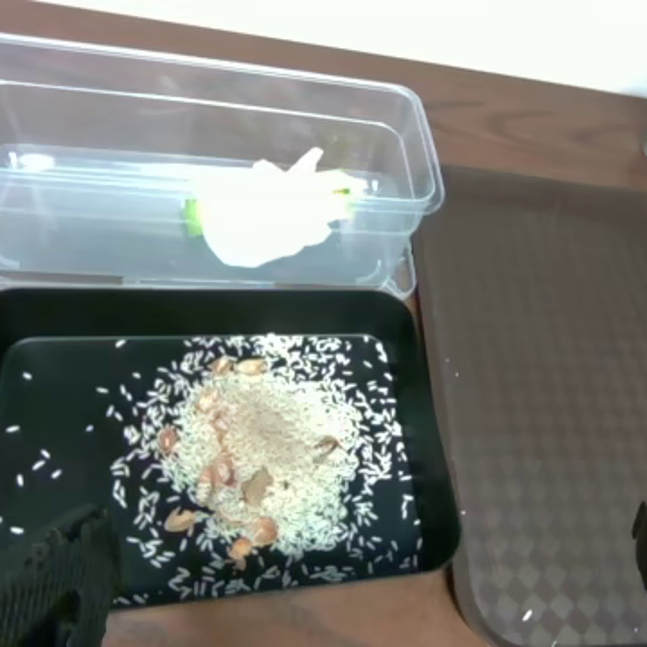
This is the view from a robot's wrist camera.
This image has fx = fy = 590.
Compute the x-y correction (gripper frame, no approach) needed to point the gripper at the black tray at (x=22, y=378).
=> 215 millimetres left, 114 millimetres down
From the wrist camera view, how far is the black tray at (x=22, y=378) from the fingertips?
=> Roughly 338 millimetres
